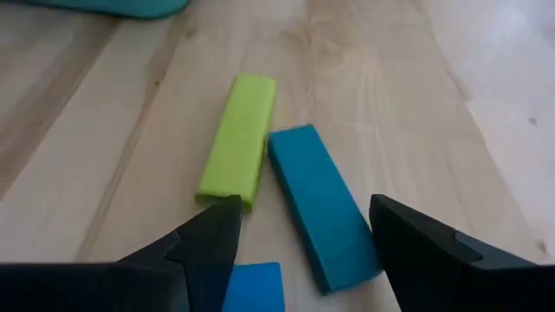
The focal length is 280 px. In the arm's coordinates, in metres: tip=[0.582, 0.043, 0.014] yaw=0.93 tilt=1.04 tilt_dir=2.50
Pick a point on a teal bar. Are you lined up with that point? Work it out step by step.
Teal bar: pixel (321, 208)
Going straight down, the gripper lands at: (305, 209)
Gap right in the image ≈ 0.007 m
Gap up in the image ≈ 0.001 m
Image right, in the arm's axes = (cos(yaw), sin(yaw)) = (cos(0.93), sin(0.93)) = (0.598, 0.802)
Image up, in the arm's axes = (-sin(yaw), cos(yaw)) = (-0.802, 0.598)
Move = gap right × image right + gap up × image up = 0.007 × (0.598, 0.802) + 0.001 × (-0.802, 0.598) = (0.003, 0.006) m
Target = tip + move = (0.582, 0.043) + (0.003, 0.006) = (0.585, 0.049) m
Length of the move = √(0.003² + 0.006²) = 0.007 m
Lined up (within 0.02 m)? 0.007 < 0.02, so yes
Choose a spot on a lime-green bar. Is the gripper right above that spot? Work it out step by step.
Lime-green bar: pixel (238, 143)
Going straight down, the gripper lands at: (305, 209)
Gap right in the image ≈ -0.029 m
Gap up in the image ≈ 0.032 m
Image right, in the arm's axes = (cos(yaw), sin(yaw)) = (cos(0.93), sin(0.93)) = (0.598, 0.802)
Image up, in the arm's axes = (-sin(yaw), cos(yaw)) = (-0.802, 0.598)
Move = gap right × image right + gap up × image up = -0.029 × (0.598, 0.802) + 0.032 × (-0.802, 0.598) = (-0.043, -0.004) m
Target = tip + move = (0.582, 0.043) + (-0.043, -0.004) = (0.539, 0.039) m
Length of the move = √((-0.043)² + (-0.004)²) = 0.043 m
Lined up (within 0.02 m)? 0.043 ≥ 0.02, so no
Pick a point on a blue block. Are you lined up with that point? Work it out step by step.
Blue block: pixel (256, 286)
Going straight down, the gripper lands at: (305, 209)
Gap right in the image ≈ -0.018 m
Gap up in the image ≈ -0.028 m
Image right, in the arm's axes = (cos(yaw), sin(yaw)) = (cos(0.93), sin(0.93)) = (0.598, 0.802)
Image up, in the arm's axes = (-sin(yaw), cos(yaw)) = (-0.802, 0.598)
Move = gap right × image right + gap up × image up = -0.018 × (0.598, 0.802) + (-0.028) × (-0.802, 0.598) = (0.012, -0.031) m
Target = tip + move = (0.582, 0.043) + (0.012, -0.031) = (0.594, 0.012) m
Length of the move = √(0.012² + (-0.031)²) = 0.033 m
Lined up (within 0.02 m)? 0.033 ≥ 0.02, so no
